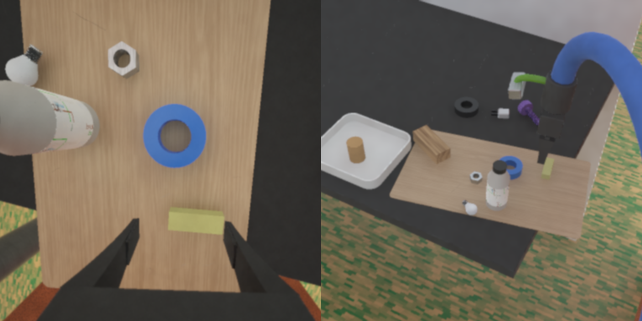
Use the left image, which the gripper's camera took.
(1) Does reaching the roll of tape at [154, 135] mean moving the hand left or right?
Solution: Left
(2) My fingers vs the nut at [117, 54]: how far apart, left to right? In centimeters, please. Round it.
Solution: Left: 6 cm
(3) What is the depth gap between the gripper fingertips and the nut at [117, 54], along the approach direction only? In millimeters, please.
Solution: 70 mm
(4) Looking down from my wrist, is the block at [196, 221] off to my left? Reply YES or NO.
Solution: NO
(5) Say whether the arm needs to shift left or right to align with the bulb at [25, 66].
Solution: Left
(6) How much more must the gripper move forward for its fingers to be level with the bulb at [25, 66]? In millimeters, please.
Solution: 58 mm
